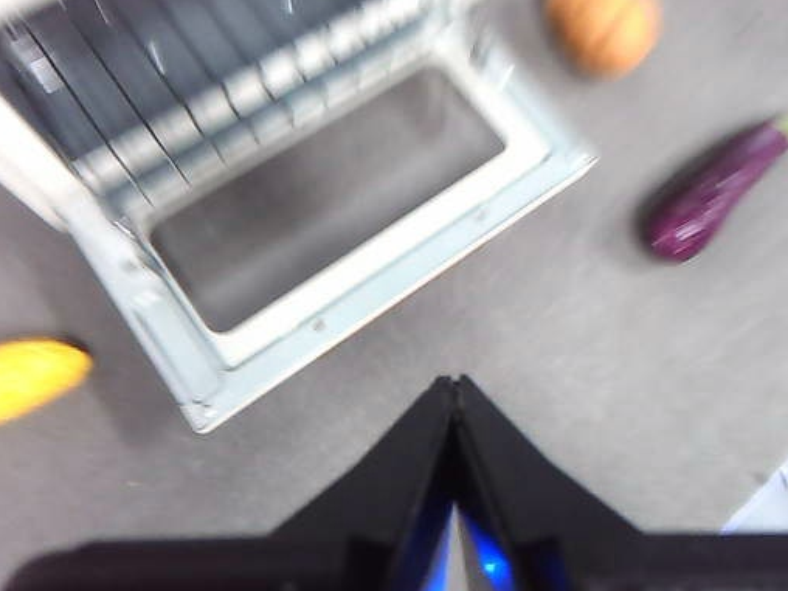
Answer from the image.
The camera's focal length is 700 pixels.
Input: To center the gripper on the yellow corn cob @ (6,383), go left or right? Format: JSON
Output: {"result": "left"}
Input: Which way to the orange-brown potato @ (604,11) from the tool tip, left or right? Format: JSON
Output: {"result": "right"}
Input: Do we move right or left to line up with the dark purple eggplant @ (720,183)? Format: JSON
Output: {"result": "right"}
Input: Would the yellow corn cob @ (6,383) remain out ahead of the end effector after it moves 40 centimetres forward? Format: JSON
Output: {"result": false}
Input: What's the remaining forward stroke to the orange-brown potato @ (604,11)? Report lengths in cm. Round it. Format: JSON
Output: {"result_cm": 41}
